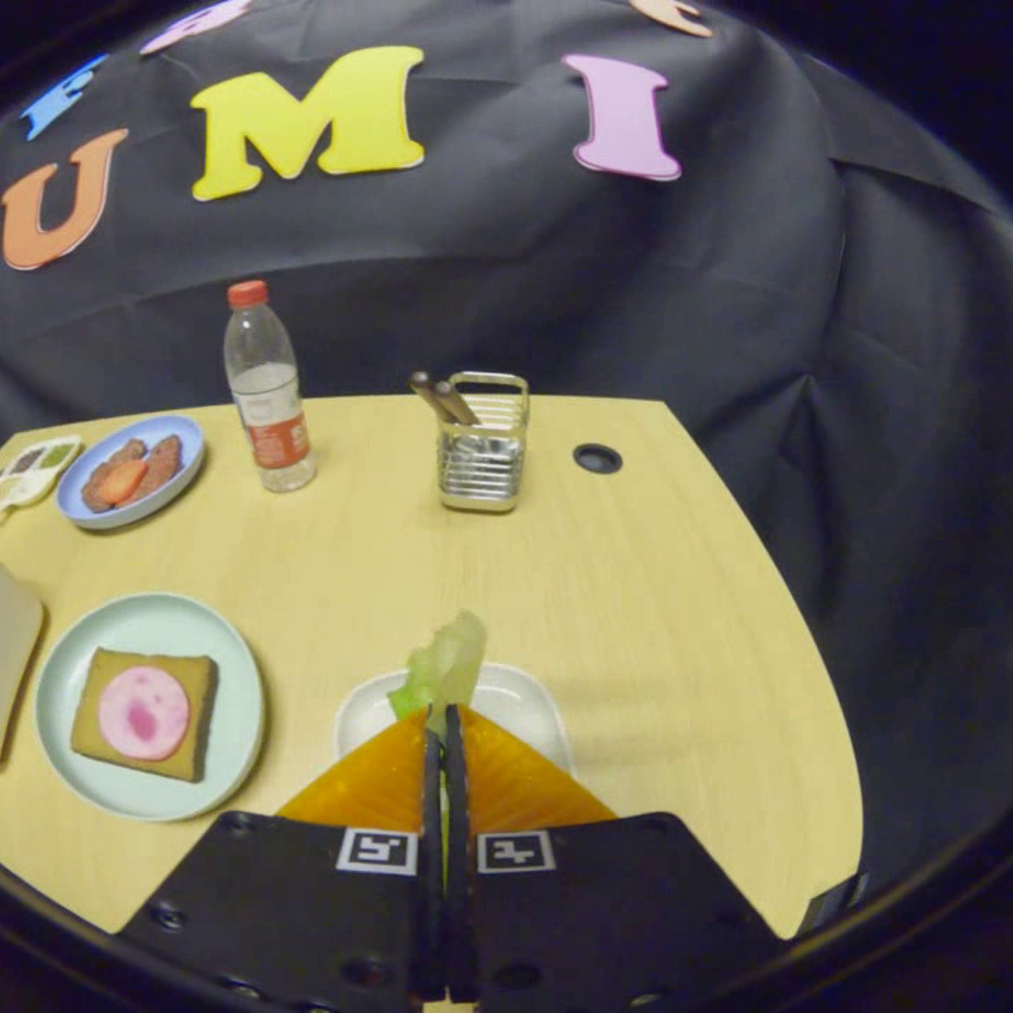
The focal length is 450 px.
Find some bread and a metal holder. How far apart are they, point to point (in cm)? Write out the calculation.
Bread: at (194, 670), depth: about 25.7 cm
Metal holder: at (476, 448), depth: about 39.4 cm
Offset in the image plane: about 27.4 cm
Depth offset = 39.4 - 25.7 = 13.7 cm
Straight-line distance = sqrt(offset in the image plane^2 + depth offset^2) = sqrt(27.4^2 + 13.7^2) = 30.6 cm
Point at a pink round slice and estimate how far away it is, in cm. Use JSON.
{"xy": [144, 712], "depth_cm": 21.8}
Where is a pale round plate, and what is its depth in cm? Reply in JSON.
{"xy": [151, 623], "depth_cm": 29.3}
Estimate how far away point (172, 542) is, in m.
0.385
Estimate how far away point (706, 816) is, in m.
0.186
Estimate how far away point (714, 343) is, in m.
0.615
